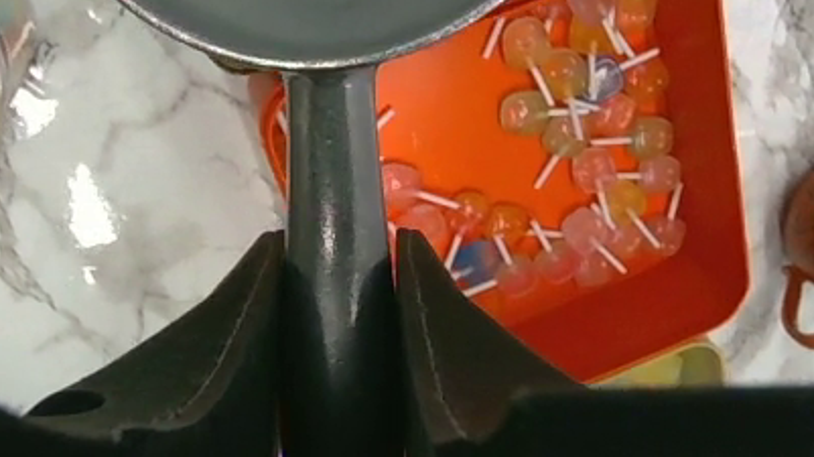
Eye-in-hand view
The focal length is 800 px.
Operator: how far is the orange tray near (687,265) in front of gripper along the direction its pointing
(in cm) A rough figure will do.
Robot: Roughly 13 cm ahead of the tips.
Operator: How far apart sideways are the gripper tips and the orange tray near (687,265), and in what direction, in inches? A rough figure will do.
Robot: Roughly 6 in right for the orange tray near (687,265).
